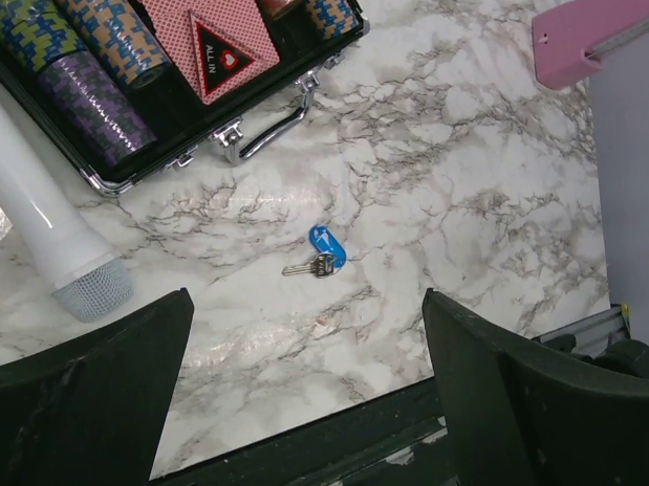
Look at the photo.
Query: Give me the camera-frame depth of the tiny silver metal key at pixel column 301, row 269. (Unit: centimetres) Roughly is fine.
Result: 39 cm
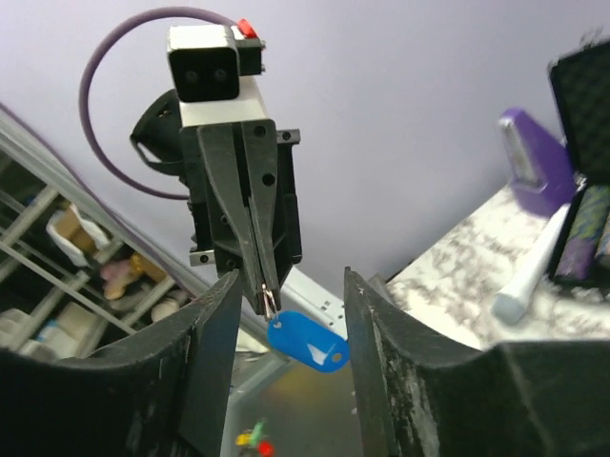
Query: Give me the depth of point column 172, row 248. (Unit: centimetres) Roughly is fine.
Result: 80 cm
